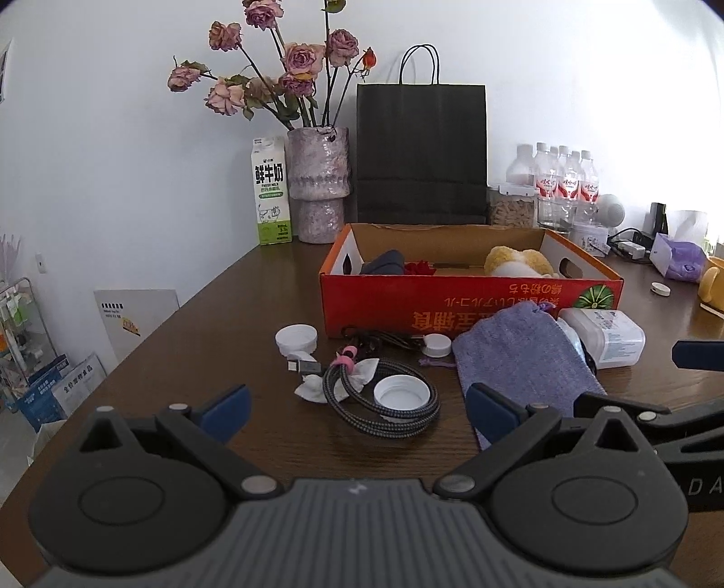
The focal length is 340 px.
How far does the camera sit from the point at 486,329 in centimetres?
29.0

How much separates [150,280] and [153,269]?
0.129ft

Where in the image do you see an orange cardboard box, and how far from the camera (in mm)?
(471, 299), 309 mm

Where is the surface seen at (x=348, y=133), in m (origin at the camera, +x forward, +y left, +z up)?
(0.633, 0.022, 0.347)

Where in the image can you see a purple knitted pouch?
(525, 358)

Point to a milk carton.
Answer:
[270, 190]

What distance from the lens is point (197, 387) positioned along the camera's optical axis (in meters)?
0.280

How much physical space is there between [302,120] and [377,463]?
60.3 cm

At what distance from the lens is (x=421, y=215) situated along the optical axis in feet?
2.111

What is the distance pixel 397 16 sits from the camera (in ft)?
1.811

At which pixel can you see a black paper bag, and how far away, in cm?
(421,154), 59.9 cm

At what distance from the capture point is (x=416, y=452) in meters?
0.212

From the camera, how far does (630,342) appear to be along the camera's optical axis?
0.792 feet

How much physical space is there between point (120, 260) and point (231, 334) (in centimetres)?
84.7

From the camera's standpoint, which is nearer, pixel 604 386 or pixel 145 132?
pixel 604 386

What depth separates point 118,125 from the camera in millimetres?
714

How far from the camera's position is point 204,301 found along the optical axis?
45.2 centimetres

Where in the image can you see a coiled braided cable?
(388, 429)

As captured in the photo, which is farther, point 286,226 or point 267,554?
point 286,226

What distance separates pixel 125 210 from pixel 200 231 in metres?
0.303

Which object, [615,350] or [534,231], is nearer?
[615,350]

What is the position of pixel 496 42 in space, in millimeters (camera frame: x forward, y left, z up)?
(548, -310, 590)
